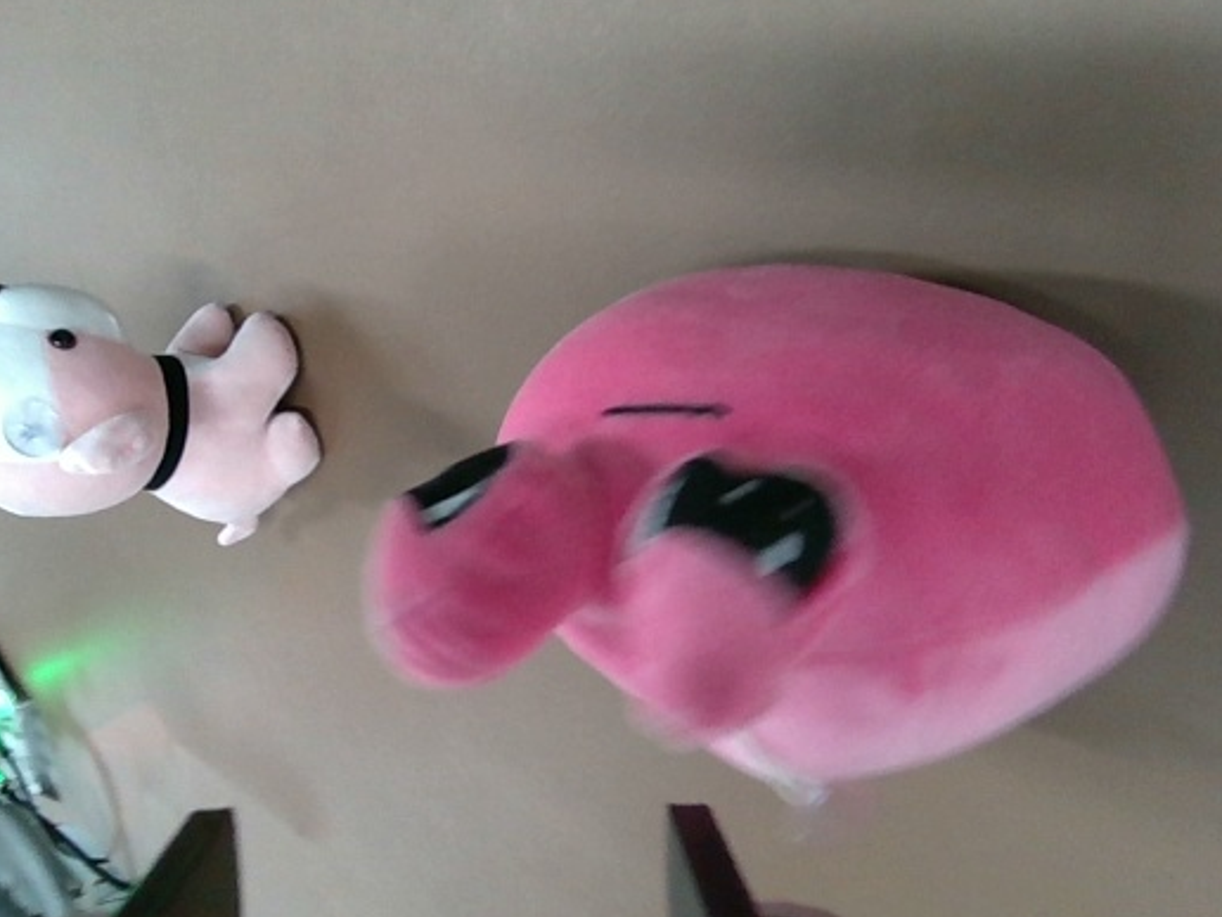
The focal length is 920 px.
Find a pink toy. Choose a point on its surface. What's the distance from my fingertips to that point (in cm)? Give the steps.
Where the fingertips would meet: at (452, 837), depth ≈ 16.4 cm
Pink toy: at (846, 512), depth ≈ 16.8 cm
Ahead = object depth − fingertip depth = 16.8 − 16.4 = 0.4 cm
Right of the fingertips ≈ 7.2 cm
Down from the fingertips ≈ -5.8 cm
Total distance = √(ahead² + right² + down²) = √(0.4² + 7.2² + (-5.8)²) = 9.3 cm
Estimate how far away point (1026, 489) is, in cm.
19.1
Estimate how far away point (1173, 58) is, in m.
0.232
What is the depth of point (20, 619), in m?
0.993
